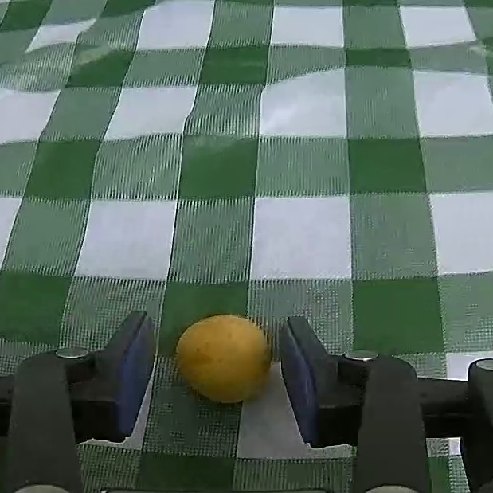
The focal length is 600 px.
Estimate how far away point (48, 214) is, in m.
0.218
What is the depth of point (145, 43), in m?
0.271
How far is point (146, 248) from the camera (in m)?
0.204
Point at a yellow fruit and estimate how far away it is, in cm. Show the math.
Position in the image: (223, 356)
Edge pixels: (213, 402), (232, 315)
Size in the image = sqrt((232 - 213)**2 + (402 - 315)**2) = 89 px
Real size ~ 2.6 cm
Distance = focal length * real size / size in the image = 600 * 2.6 / 89 = 17.5 cm
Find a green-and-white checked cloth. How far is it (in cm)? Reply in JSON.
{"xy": [303, 131], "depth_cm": 22.4}
